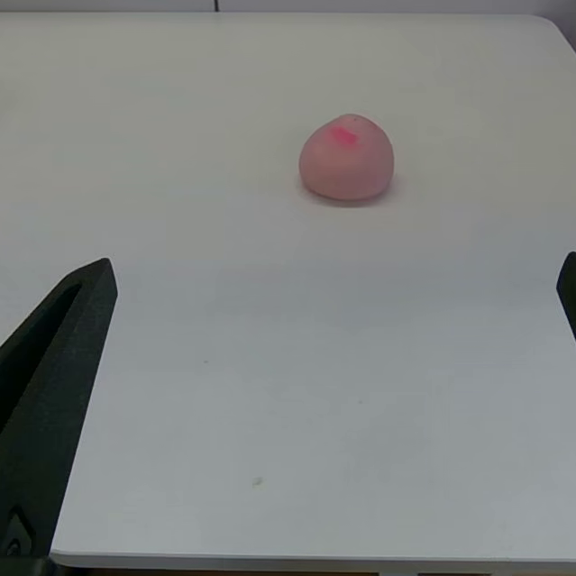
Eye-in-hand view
A grasp on the peach at [347, 157] requires a jaw opening of about 6.2 cm.
From where the picture was taken, the peach at [347, 157] is about 36.9 cm away.
